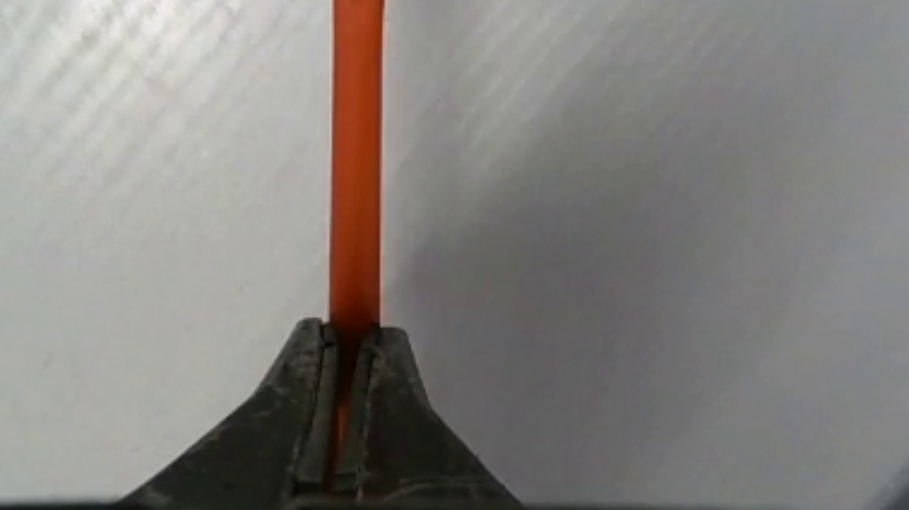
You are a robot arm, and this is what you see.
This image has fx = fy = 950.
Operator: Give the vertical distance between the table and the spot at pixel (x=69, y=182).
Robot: 0.0 centimetres
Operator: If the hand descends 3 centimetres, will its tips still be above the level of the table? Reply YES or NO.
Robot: YES
